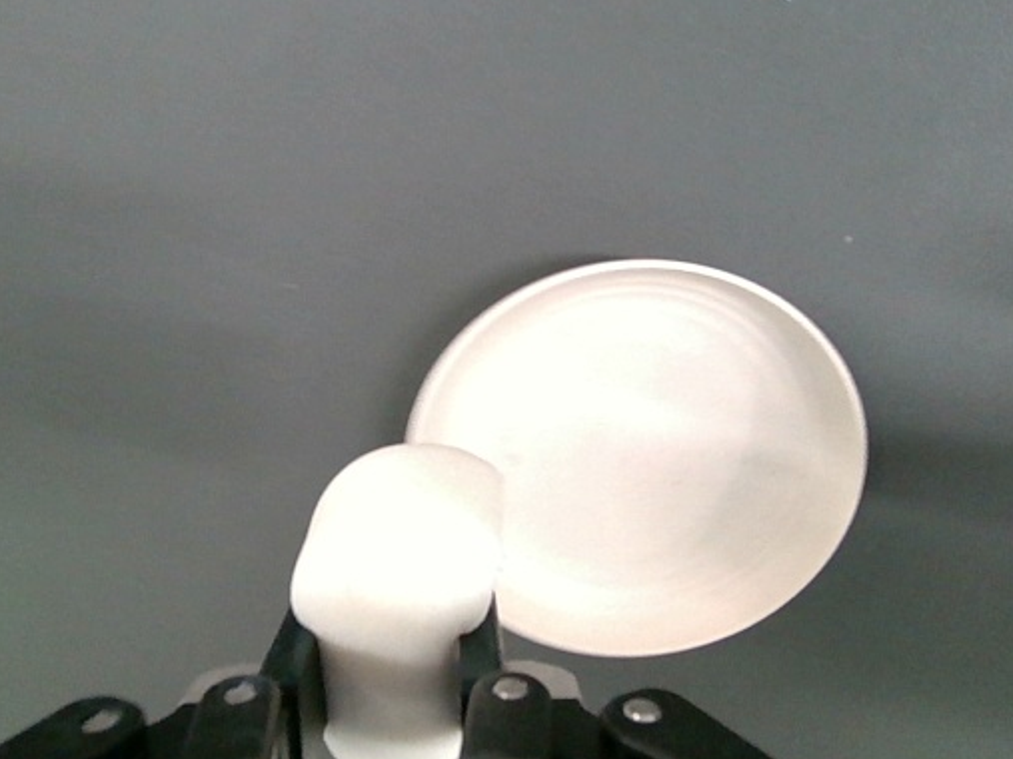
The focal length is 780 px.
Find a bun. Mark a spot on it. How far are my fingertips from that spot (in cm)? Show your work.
Where the fingertips would meet: at (397, 666), depth ≈ 16.4 cm
Bun: at (394, 586), depth ≈ 13.7 cm
Ahead = object depth - fingertip depth = 13.7 - 16.4 = -2.7 cm
Right of the fingertips ≈ 0.1 cm
Down from the fingertips ≈ -2.5 cm
Total distance = √(ahead² + right² + down²) = √((-2.7)² + 0.1² + (-2.5)²) = 3.7 cm
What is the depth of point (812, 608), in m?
0.388
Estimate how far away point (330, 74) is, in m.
0.313
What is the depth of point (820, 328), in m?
0.334
